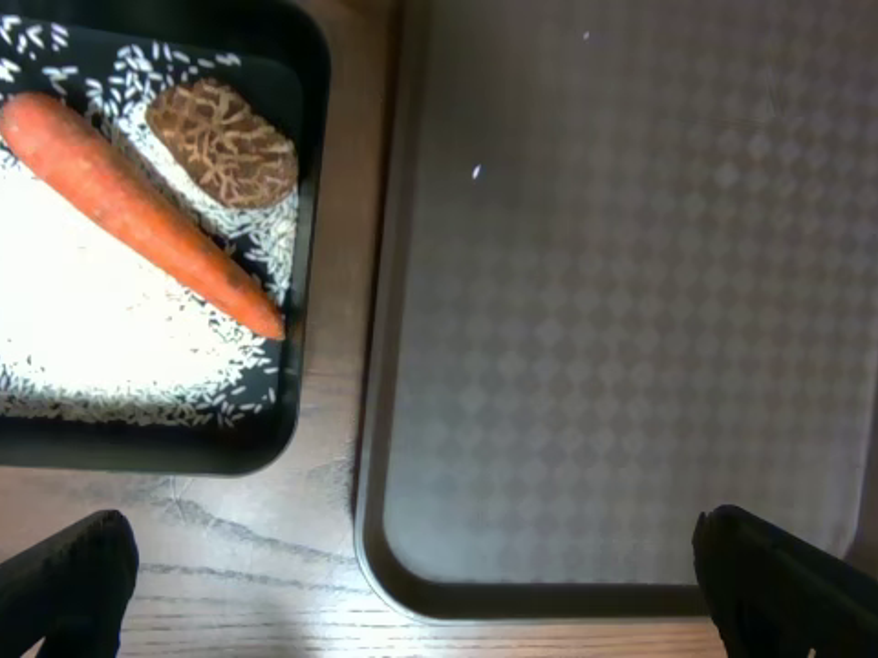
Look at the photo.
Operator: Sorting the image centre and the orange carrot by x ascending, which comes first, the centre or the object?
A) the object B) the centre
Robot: A
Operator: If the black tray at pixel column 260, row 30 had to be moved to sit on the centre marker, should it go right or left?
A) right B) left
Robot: A
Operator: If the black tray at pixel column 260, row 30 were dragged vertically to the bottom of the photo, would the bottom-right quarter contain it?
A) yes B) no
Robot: B
